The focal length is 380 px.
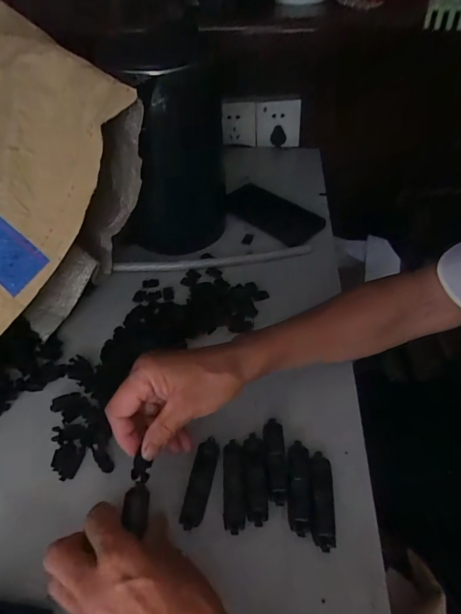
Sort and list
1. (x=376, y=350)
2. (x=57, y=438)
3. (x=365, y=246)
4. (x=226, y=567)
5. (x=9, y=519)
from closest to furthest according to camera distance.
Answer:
(x=226, y=567) < (x=9, y=519) < (x=57, y=438) < (x=376, y=350) < (x=365, y=246)

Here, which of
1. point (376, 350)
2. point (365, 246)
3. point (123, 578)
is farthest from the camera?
point (365, 246)

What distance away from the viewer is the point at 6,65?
39.7 centimetres

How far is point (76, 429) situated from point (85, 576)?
150 millimetres

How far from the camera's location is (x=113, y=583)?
0.222m

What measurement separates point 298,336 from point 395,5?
650 millimetres

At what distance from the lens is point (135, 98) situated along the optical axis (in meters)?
0.345

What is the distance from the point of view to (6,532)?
0.310 meters

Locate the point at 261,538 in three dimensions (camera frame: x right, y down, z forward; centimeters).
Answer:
(2.5, 18.3, 30.1)

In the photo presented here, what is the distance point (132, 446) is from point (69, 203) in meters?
0.245

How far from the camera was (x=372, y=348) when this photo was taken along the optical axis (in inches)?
15.30

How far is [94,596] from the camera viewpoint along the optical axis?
22.6 centimetres

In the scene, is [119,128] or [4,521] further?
[119,128]

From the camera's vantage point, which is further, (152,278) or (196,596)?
(152,278)

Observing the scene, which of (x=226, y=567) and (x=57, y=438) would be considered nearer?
(x=226, y=567)

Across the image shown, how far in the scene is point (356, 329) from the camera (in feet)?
1.171

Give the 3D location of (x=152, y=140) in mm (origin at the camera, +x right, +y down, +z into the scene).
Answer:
(-97, -208, 473)

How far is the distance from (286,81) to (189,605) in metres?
0.751

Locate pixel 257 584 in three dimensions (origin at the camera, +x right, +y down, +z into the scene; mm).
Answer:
(20, 207, 284)

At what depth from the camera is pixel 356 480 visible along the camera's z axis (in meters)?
0.333

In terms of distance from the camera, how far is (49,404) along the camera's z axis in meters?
0.383

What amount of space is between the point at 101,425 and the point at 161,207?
34.8 cm

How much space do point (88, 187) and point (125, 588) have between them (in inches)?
12.91
